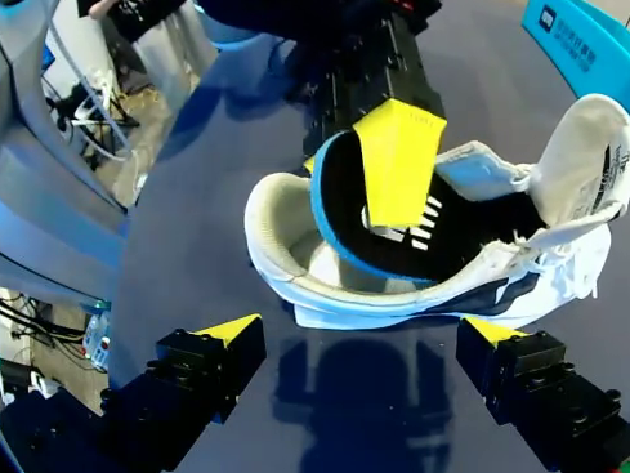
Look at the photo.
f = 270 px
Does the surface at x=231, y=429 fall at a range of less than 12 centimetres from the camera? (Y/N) N
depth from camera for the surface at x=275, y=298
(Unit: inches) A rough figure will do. roughly 9 inches
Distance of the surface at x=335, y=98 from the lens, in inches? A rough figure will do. roughly 4 inches
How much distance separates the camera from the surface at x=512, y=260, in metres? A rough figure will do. roughly 0.10 metres
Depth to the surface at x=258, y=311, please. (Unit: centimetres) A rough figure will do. roughly 22 centimetres
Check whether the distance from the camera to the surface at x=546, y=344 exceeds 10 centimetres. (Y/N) N
